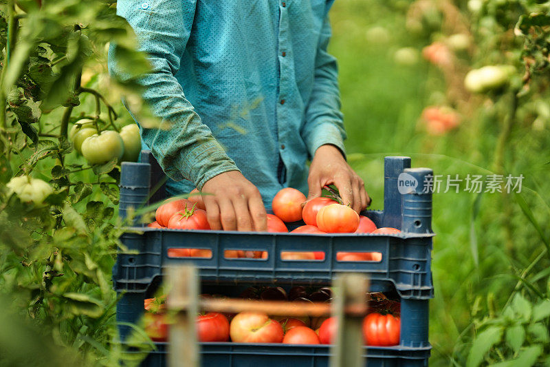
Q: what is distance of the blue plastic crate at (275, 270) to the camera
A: approx. 1.35 m
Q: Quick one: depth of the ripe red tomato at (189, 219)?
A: approx. 1.46 m
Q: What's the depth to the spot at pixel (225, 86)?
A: approx. 1.69 m
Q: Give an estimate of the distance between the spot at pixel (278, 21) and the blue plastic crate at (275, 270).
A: approx. 0.59 m
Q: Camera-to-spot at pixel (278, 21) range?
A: approx. 1.77 m
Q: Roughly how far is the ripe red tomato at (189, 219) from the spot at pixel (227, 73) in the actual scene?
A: approx. 0.34 m
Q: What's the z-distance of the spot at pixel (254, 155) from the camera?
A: approx. 1.75 m
